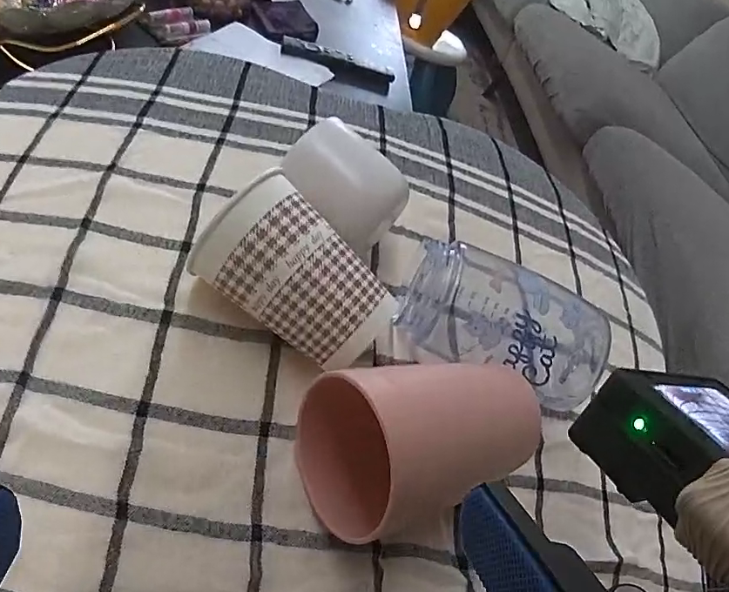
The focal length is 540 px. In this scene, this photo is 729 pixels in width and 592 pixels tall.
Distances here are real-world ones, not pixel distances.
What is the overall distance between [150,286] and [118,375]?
56mm

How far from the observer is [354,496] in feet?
0.748

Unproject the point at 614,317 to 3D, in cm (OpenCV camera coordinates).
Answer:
(21.3, 1.4, 41.7)

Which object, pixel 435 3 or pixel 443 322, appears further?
pixel 435 3

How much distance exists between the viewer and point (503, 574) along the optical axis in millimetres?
91

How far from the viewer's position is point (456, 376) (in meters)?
0.231

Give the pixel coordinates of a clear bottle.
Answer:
(503,327)

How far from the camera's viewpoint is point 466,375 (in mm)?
236

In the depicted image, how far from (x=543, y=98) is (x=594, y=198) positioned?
42.6 cm

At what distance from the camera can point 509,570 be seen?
8.9 cm

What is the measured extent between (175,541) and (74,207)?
0.657ft

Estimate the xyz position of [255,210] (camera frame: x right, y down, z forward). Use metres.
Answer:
(-0.049, -0.040, 0.241)

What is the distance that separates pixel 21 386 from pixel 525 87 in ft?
5.096

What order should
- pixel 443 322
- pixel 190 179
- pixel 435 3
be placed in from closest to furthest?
1. pixel 443 322
2. pixel 190 179
3. pixel 435 3

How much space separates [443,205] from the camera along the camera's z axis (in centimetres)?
40.5

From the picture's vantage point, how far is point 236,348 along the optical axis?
10.55 inches

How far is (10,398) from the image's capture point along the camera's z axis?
202 mm

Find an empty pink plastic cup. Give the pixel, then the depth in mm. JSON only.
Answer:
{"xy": [408, 449], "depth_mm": 191}

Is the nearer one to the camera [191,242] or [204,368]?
[204,368]
